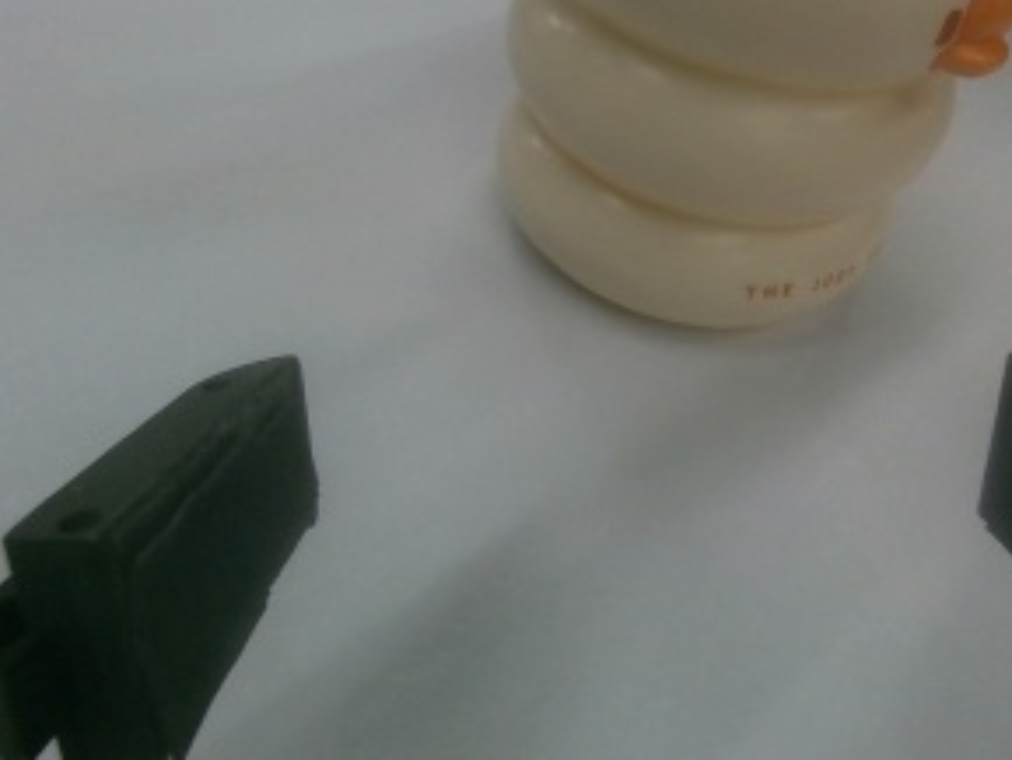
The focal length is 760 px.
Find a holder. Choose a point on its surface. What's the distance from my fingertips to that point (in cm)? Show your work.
Where the fingertips would meet: pixel (639, 390), depth ≈ 11.4 cm
Holder: pixel (733, 113), depth ≈ 14.1 cm
Ahead = object depth − fingertip depth = 14.1 − 11.4 = 2.7 cm
Right of the fingertips ≈ 2.0 cm
Down from the fingertips ≈ -4.9 cm
Straight-line distance = √(ahead² + right² + down²) = √(2.7² + 2.0² + (-4.9)²) = 5.9 cm
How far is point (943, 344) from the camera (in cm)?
20.1
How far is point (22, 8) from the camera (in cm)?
23.6
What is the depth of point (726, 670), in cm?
13.7
